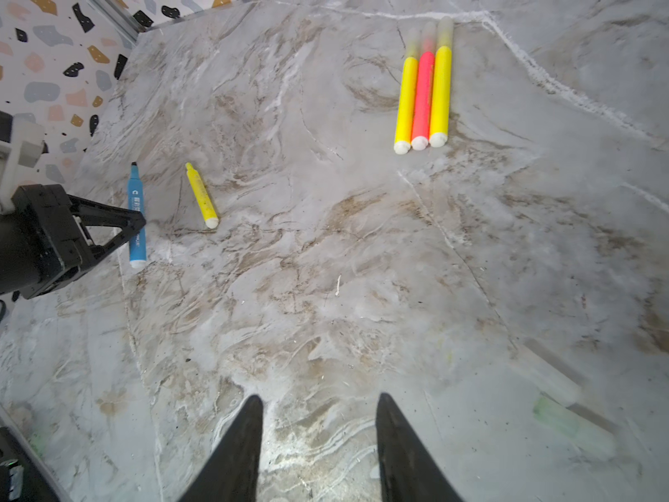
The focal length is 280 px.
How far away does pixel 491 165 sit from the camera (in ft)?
0.807

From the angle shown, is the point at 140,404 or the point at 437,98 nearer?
the point at 437,98

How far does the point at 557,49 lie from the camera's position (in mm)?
253

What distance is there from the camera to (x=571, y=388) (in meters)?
0.189

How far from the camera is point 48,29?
518 mm

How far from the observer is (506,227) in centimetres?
22.9

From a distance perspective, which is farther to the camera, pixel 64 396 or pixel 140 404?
pixel 64 396

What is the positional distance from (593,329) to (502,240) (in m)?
0.075

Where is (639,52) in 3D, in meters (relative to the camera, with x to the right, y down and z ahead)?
(0.234, -0.143, 0.230)

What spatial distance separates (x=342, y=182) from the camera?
0.973ft

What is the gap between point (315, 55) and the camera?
36.5cm

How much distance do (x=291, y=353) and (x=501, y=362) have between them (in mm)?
170

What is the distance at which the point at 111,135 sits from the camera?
20.49 inches

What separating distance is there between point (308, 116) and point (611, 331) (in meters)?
0.327

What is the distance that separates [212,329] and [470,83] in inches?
13.90

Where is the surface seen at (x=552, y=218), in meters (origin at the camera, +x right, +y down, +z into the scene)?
(0.162, -0.023, 0.220)

